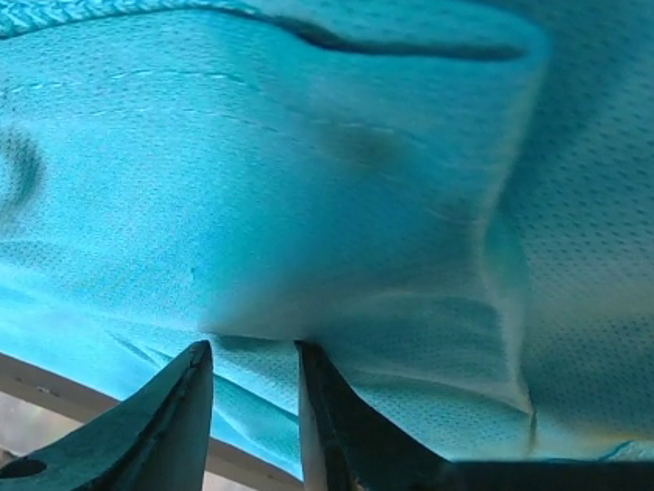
farther one between the spot at x=489, y=377 and the spot at x=64, y=69: the spot at x=489, y=377
nearest to cam (the spot at x=580, y=142|the spot at x=31, y=413): the spot at x=580, y=142
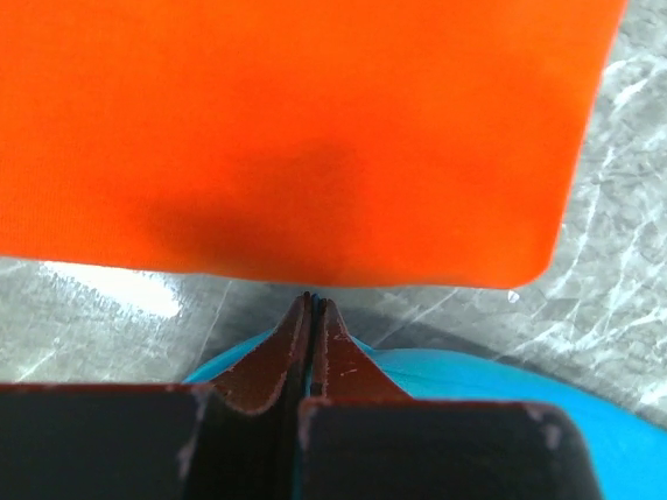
farther one between the spot at x=8, y=344 and the spot at x=609, y=263: the spot at x=609, y=263
nearest to cam (the spot at x=426, y=375|the spot at x=616, y=432): the spot at x=426, y=375
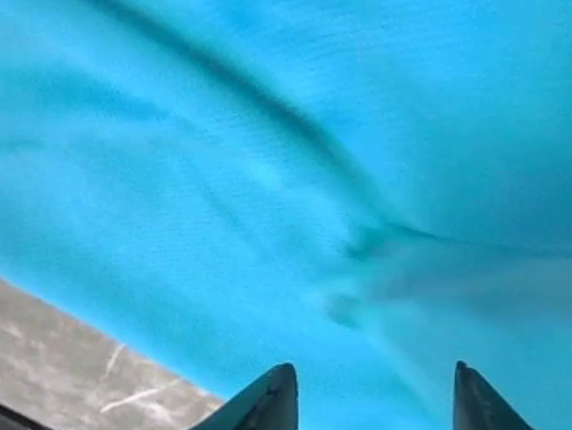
farther one between the spot at x=150, y=279 and the spot at x=22, y=4: the spot at x=150, y=279
nearest to cam (the spot at x=386, y=422|the spot at x=221, y=7): the spot at x=221, y=7
